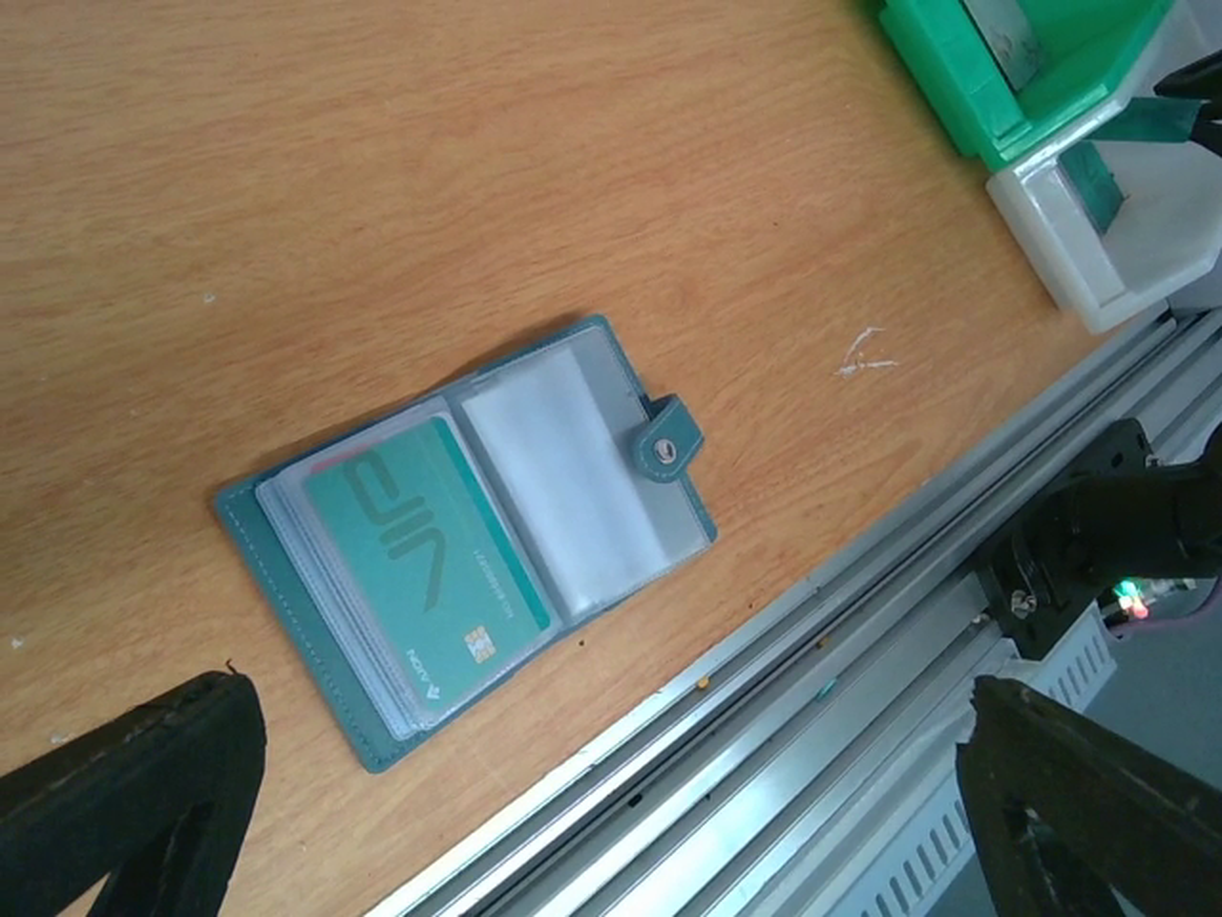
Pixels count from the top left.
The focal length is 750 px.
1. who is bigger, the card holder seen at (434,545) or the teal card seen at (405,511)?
card holder
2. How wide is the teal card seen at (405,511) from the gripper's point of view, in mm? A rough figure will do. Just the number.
54
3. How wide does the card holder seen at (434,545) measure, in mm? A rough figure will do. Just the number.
98
